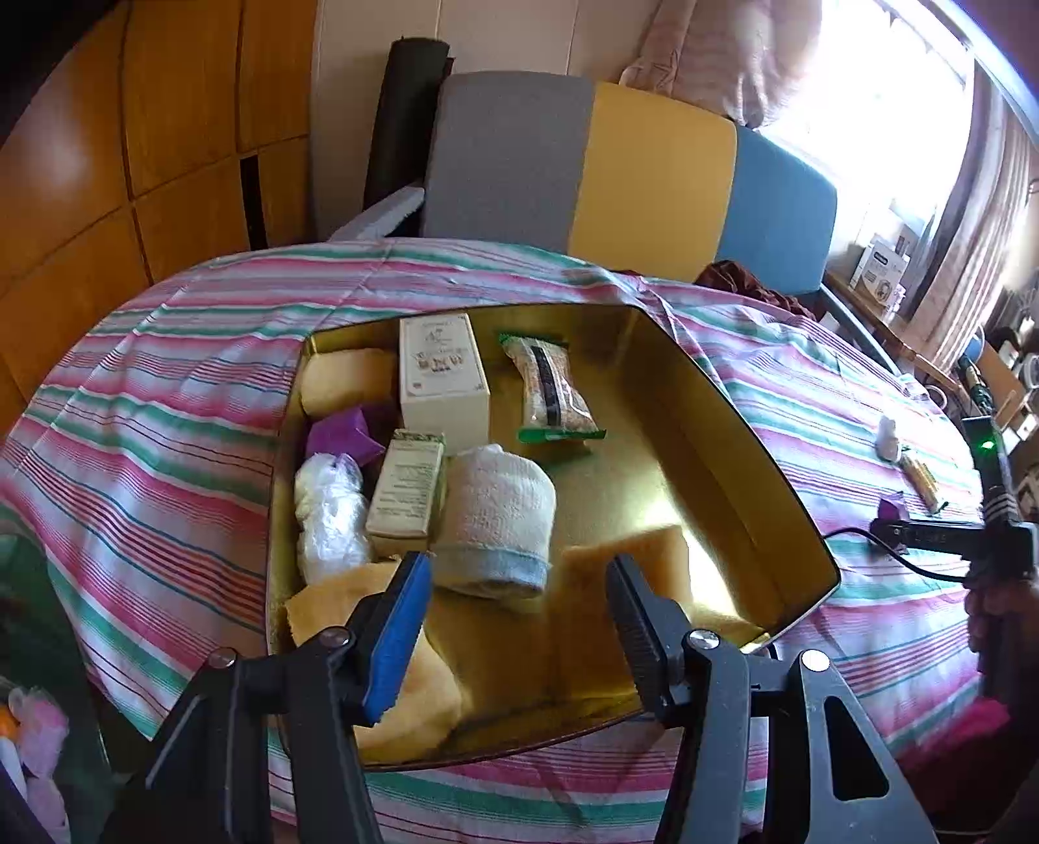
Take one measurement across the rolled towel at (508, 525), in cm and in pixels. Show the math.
Actual size ≈ 5.3 cm
Edges: (440, 513), (551, 533)
Size in the image = √((551 - 440)² + (533 - 513)²) = 113 px
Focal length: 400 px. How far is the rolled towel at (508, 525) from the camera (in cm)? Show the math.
Distance = focal length · actual size / size in the image = 400 · 5.3 / 113 = 18.8 cm
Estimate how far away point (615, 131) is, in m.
0.696
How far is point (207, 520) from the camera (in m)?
0.200
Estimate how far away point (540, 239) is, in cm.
88.1
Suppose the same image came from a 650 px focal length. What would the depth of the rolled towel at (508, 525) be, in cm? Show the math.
Distance = focal length · actual size / size in the image = 650 · 5.3 / 113 = 30.5 cm
